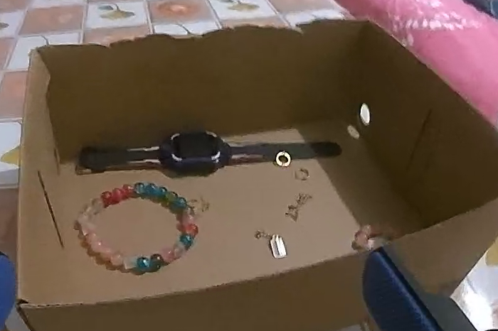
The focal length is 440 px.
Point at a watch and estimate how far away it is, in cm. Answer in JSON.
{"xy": [188, 152], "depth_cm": 37.4}
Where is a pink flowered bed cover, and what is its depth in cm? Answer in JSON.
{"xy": [493, 65], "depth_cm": 48.2}
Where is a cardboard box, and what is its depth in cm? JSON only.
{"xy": [430, 171], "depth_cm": 31.7}
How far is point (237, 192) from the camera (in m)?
0.36
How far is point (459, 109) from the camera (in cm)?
27.8
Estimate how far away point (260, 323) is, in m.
0.21
